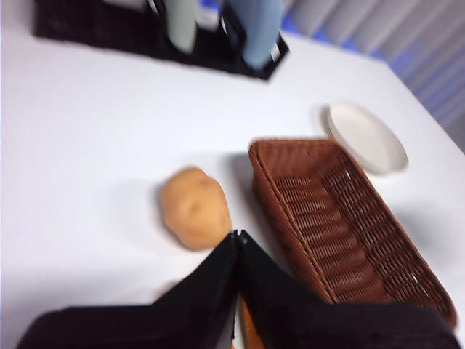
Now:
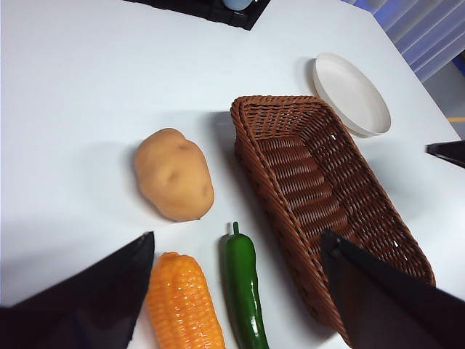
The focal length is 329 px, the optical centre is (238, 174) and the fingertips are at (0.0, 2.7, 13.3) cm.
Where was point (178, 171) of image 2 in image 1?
[199, 203]
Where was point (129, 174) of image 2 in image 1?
[154, 208]
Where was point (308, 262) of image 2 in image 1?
[322, 291]
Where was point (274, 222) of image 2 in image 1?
[289, 253]
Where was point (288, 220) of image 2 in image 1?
[302, 250]
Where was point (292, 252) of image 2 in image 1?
[306, 281]
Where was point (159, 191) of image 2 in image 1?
[181, 222]
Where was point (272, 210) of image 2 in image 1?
[288, 242]
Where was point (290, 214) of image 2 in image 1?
[304, 245]
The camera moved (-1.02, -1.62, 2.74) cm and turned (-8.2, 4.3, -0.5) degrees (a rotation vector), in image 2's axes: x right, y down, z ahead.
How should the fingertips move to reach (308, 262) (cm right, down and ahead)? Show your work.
Same point in image 1: (322, 291)
Lens distortion: small
Without the rotation = (322, 291) rotated by (8.2, -4.3, 0.5) degrees = (293, 239)
Disparity in y = 239 - 262 = -23 px
Pixels from centre = 239 - 174 = 65 px
Depth = (focal length * move down - pixels from centre * move ahead) / disparity = (329 * (-1.62) - 65 * 2.74) / (-23) = (-532.98 - 178.1) / (-23) = -711.08 / (-23) = 30.9 cm
Right of the camera = (x - centre x) * depth / focal length = (308 - 238) * 30.9 / 329 = 6.6 cm
Down from the camera = (y - centre y) * depth / focal length = (262 - 174) * 30.9 / 329 = 8.3 cm
From the fingertips = (right, down, depth) - fingertips = (6.6, 8.3, 30.9) - (0.0, 2.7, 13.3) = (6.6, 5.6, 17.6) cm
Would the fingertips close on that exact spot? no
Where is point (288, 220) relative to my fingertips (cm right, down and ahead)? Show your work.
Same point in image 1: (302, 250)
Lens distortion: small
Without the rotation = (302, 250) rotated by (8.2, -4.3, 0.5) degrees = (275, 201)
Disparity in y = 201 - 220 = -19 px
Pixels from centre = 201 - 174 = 27 px
Depth = (focal length * move down - pixels from centre * move ahead) / disparity = (329 * (-1.62) - 27 * 2.74) / (-19) = (-532.98 - 73.98) / (-19) = -606.96 / (-19) = 31.9 cm
Right of the camera = (x - centre x) * depth / focal length = (288 - 238) * 31.9 / 329 = 4.8 cm
Down from the camera = (y - centre y) * depth / focal length = (220 - 174) * 31.9 / 329 = 4.5 cm
From the fingertips = (right, down, depth) - fingertips = (4.8, 4.5, 31.9) - (0.0, 2.7, 13.3) = (4.8, 1.8, 18.6) cm
Would the fingertips close on that exact spot? no
